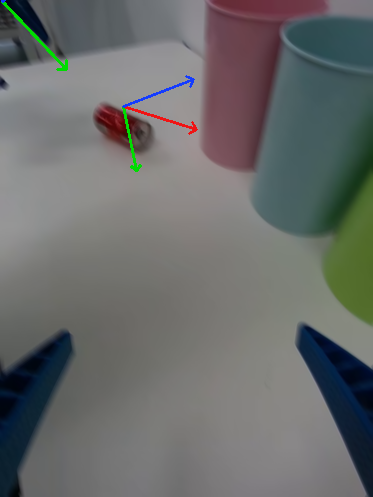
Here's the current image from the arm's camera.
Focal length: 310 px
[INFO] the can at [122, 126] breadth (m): 0.051
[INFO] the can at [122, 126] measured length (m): 0.111
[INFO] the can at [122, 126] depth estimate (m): 0.516
